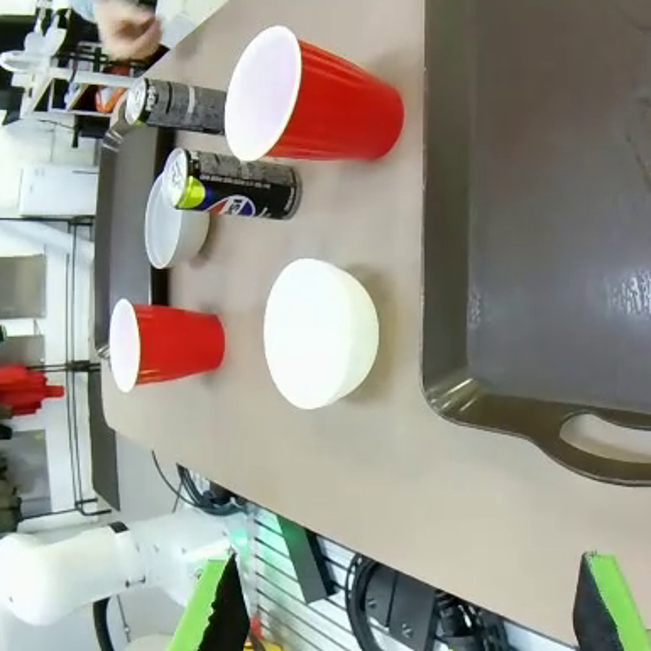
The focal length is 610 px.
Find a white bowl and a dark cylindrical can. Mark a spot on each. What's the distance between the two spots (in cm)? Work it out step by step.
White bowl: at (318, 313), depth ≈ 44.9 cm
Dark cylindrical can: at (202, 181), depth ≈ 45.9 cm
Offset in the image plane ≈ 15.1 cm
Depth offset = 45.9 - 44.9 = 1.0 cm
Distance = √(offset in the image plane² + depth offset²) = √(15.1² + 1.0²) = 15.1 cm
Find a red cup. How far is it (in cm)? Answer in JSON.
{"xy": [300, 102], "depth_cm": 35.1}
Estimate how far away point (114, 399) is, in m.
0.981
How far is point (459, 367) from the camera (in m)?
0.399
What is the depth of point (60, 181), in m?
3.799
